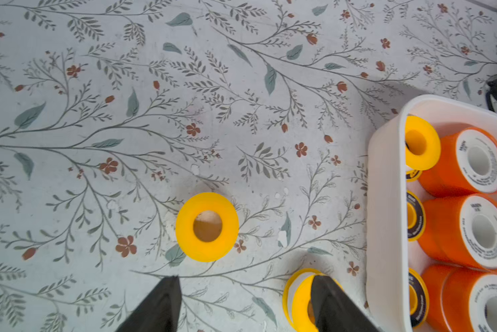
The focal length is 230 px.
lateral offset of the yellow spool @ (204, 251) from the gripper fingers?
[A] left: 4.3 centimetres
[B] right: 4.3 centimetres
Answer: [A] left: 4.3 centimetres
How far away along the pointing direction is the yellow spool @ (204, 251) from the gripper fingertips?
[A] 16.0 centimetres
[B] 59.8 centimetres
[C] 30.9 centimetres
[D] 8.3 centimetres
Answer: [D] 8.3 centimetres
how far is the orange spool @ (470, 170) off the gripper centerline, left or right?
[A] right: 23.3 centimetres
[B] left: 23.3 centimetres
Answer: [A] right: 23.3 centimetres
Should the hand be moved left or right to match up with the white storage box @ (394, 254)?
[A] left
[B] right
Answer: [B] right
What's the forward offset of the white storage box @ (394, 254) from the fingertips along the tool axis?
[A] 8.1 centimetres
[B] 4.0 centimetres
Answer: [A] 8.1 centimetres
